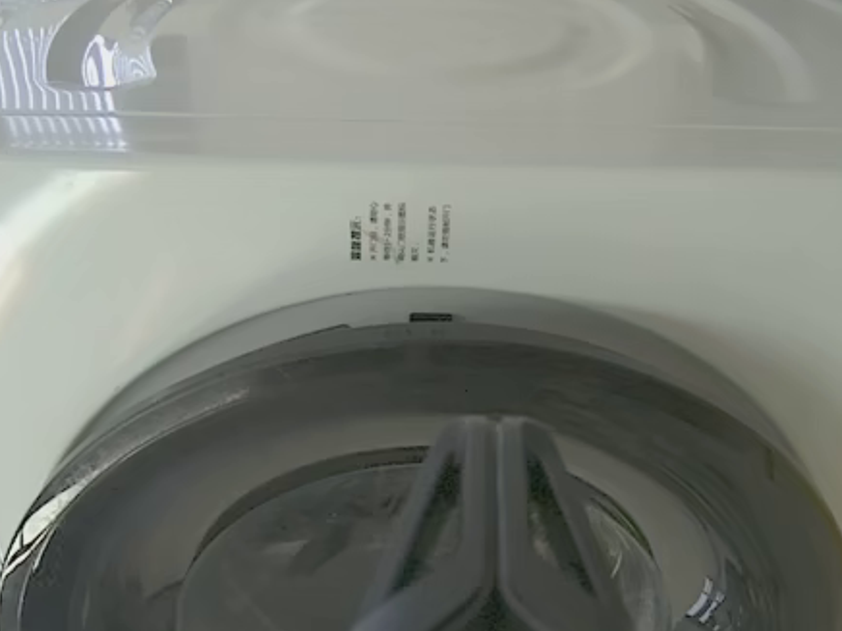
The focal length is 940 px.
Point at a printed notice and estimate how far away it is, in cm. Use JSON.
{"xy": [400, 232], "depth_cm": 41.5}
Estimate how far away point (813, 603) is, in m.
0.471
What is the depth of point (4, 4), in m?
0.565
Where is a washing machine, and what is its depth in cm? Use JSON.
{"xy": [151, 222], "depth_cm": 40.7}
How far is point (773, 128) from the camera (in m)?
0.440
